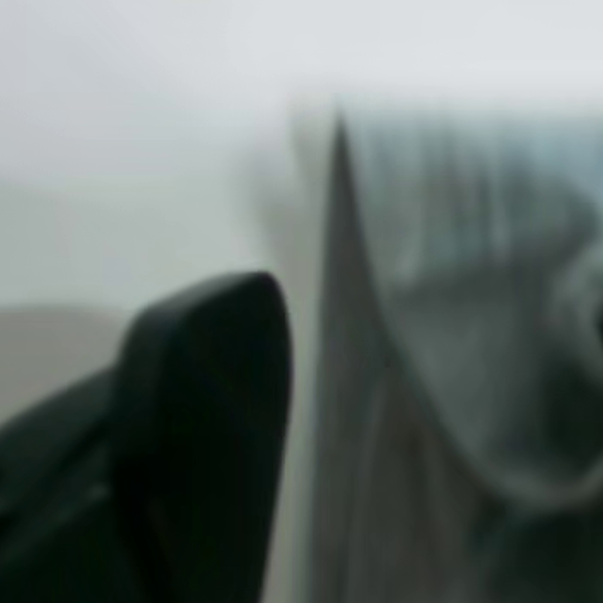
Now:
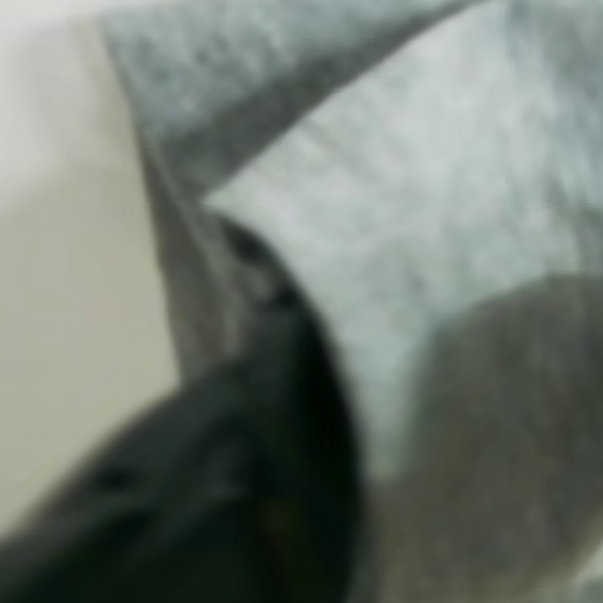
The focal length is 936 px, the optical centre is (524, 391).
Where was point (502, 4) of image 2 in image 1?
out of view
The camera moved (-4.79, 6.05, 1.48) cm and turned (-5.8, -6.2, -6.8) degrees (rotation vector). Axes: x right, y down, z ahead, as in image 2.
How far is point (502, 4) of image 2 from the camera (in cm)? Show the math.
Match in image 1: out of view, so can't triangulate
Estimated depth ≈ 11.9 cm
